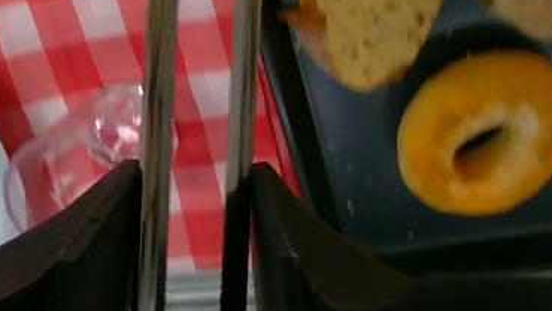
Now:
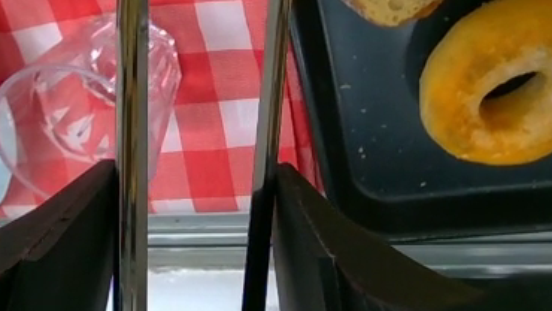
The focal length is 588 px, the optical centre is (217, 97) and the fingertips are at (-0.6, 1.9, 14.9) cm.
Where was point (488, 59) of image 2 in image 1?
[455, 115]
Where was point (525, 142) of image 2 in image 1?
[498, 192]
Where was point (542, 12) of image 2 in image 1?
[500, 72]
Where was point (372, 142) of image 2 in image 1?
[358, 198]
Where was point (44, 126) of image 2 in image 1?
[52, 193]
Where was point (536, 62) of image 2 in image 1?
[498, 117]
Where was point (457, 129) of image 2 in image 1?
[433, 182]
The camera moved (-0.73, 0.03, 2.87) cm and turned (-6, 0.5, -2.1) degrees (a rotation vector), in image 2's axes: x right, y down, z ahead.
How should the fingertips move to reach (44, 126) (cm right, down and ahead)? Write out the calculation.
Same point in image 1: (52, 193)
Lens distortion: small
Corrected for the turn = (52, 193) rotated by (6, -0.5, 2.1) degrees = (46, 125)
Disparity in x = 46 - 44 = 2 px, too small to triangulate
Estimated depth ≈ 33.7 cm
Right of the camera = (x - centre x) * depth / focal length = (44 - 217) * 33.7 / 588 = -9.9 cm
Down from the camera = (y - centre y) * depth / focal length = (126 - 97) * 33.7 / 588 = 1.7 cm
From the fingertips = (right, down, depth) - fingertips = (-9.9, 1.7, 33.7) - (-0.6, 1.9, 14.9) = (-9.3, -0.2, 18.8) cm
Between the fingers? no
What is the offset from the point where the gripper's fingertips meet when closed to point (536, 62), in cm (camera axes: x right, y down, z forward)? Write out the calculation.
Same point in image 1: (498, 117)
Lens distortion: small
Corrected for the turn = (498, 117) rotated by (6, -0.5, 2.1) degrees = (492, 66)
Disparity in x = 492 - 536 = -44 px
Pixels from centre = 492 - 217 = 275 px
Depth = (focal length * move right - pixels from centre * move ahead) / disparity = (588 * (-0.73) - 275 * 2.87) / (-44) = (-429.24 - 789.25) / (-44) = -1218.49 / (-44) = 27.7 cm
Right of the camera ≈ 15.2 cm
Down from the camera ≈ -1.7 cm
From the fingertips = (right, down, depth) - fingertips = (15.2, -1.7, 27.7) - (-0.6, 1.9, 14.9) = (15.8, -3.6, 12.8) cm
Between the fingers? no
